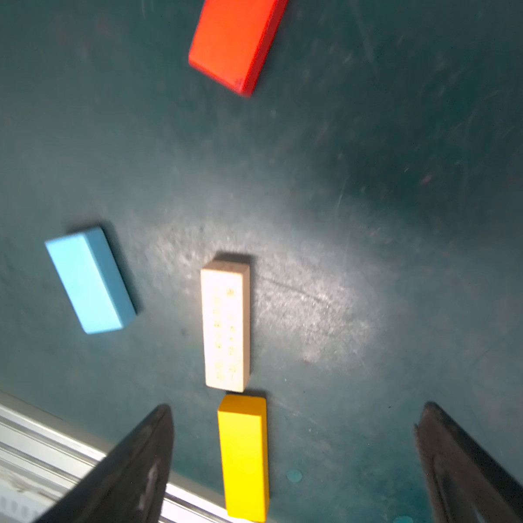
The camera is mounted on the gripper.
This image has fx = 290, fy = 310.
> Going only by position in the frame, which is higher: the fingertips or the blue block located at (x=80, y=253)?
In the frame, the blue block located at (x=80, y=253) appears higher than the fingertips.
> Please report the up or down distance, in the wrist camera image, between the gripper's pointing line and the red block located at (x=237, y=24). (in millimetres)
Around 115 millimetres up, I think.
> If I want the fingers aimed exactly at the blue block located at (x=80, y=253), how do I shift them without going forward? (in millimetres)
121 millimetres to the left and 14 millimetres up in the gripper's own frame.
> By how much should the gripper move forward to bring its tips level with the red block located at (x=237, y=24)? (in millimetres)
About 92 millimetres along the axis.
